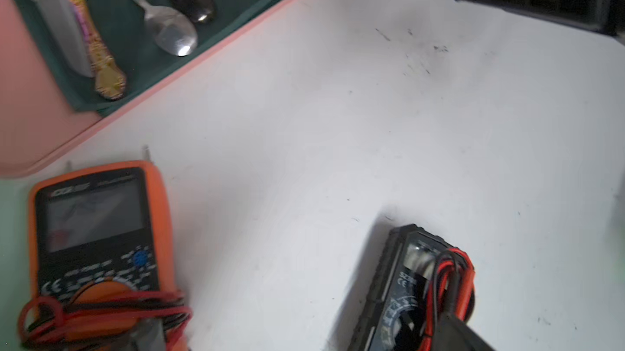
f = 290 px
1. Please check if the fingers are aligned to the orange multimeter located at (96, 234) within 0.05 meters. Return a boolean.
false
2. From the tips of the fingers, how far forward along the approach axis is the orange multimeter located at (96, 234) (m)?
0.085
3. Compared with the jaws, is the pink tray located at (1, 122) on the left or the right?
left
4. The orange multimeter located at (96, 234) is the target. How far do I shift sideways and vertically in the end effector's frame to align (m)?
0.131 to the left, 0.034 down
